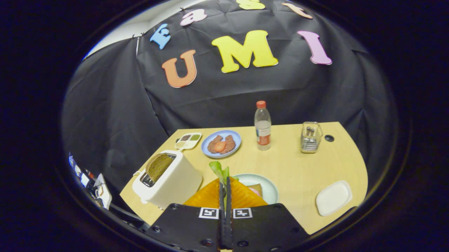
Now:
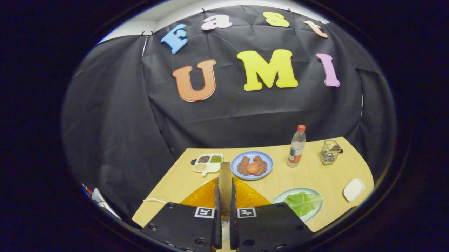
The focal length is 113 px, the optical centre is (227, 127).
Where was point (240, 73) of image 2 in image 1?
[217, 58]
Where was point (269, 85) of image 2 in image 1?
[246, 65]
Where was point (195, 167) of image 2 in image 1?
[176, 145]
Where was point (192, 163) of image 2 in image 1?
[176, 142]
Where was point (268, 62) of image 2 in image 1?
[242, 44]
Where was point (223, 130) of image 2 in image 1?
[207, 111]
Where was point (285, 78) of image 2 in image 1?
[262, 57]
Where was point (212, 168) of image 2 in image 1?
[189, 145]
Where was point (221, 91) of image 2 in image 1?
[202, 75]
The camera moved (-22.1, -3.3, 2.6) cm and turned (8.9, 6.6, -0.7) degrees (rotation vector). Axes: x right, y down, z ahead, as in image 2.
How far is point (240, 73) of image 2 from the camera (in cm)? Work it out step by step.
In image 1: (217, 58)
Lens distortion: too large to triangulate
Depth ≈ 65.0 cm
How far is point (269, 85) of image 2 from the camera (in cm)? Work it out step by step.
In image 1: (246, 65)
Lens distortion: too large to triangulate
Depth ≈ 64.8 cm
